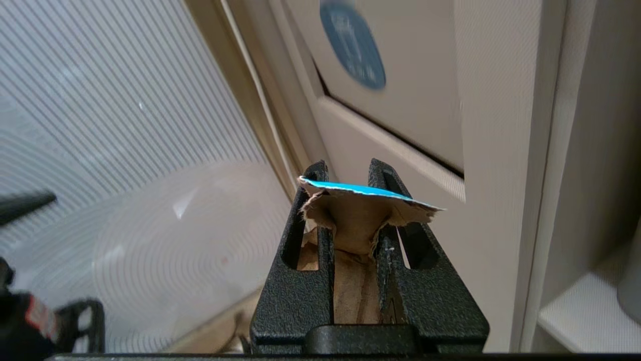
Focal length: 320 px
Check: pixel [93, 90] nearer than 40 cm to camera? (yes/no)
No.
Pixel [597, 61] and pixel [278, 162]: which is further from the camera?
Pixel [278, 162].
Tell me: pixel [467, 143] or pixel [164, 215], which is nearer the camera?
Pixel [467, 143].
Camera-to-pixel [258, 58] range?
49.4 cm.
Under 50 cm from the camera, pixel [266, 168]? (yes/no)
No.
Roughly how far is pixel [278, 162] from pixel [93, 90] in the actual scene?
33.0 cm.
